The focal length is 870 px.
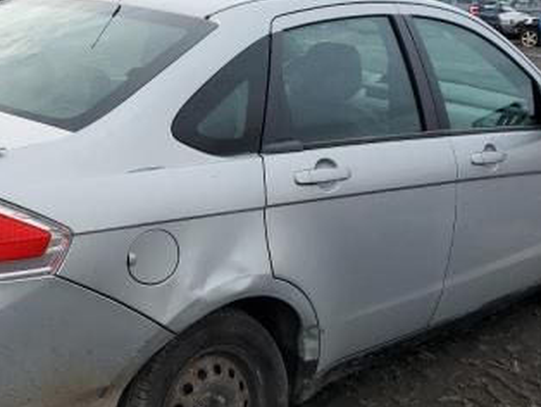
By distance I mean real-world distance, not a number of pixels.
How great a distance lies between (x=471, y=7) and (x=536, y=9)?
2.34 metres

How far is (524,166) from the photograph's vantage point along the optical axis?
12.7ft

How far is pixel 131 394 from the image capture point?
2424 millimetres

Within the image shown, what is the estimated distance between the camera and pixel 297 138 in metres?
2.86

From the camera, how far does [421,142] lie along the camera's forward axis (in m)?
3.33

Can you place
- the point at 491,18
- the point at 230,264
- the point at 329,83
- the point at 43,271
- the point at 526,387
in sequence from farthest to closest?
the point at 491,18 → the point at 526,387 → the point at 329,83 → the point at 230,264 → the point at 43,271

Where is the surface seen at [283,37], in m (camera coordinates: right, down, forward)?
(0.04, -0.56, 2.97)

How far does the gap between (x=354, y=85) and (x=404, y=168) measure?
1.13 feet

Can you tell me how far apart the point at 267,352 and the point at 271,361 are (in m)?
0.04

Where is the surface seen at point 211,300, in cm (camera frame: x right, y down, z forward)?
(-17, 28, 248)

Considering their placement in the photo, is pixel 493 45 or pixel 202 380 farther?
pixel 493 45

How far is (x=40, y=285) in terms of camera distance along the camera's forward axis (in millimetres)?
2119

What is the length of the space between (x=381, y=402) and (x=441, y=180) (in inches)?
37.3

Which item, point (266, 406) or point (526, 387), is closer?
point (266, 406)

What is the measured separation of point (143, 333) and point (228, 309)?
38 centimetres

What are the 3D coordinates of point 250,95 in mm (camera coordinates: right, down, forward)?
(-64, -339, 2771)

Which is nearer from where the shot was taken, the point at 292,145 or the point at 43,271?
the point at 43,271

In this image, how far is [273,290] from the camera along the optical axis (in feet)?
8.86

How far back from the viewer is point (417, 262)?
3324mm

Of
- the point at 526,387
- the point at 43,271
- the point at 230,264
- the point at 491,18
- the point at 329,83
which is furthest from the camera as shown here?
the point at 491,18

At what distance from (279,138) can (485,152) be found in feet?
3.77

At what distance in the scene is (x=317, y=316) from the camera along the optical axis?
9.58 feet

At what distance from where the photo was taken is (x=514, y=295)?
4107 mm
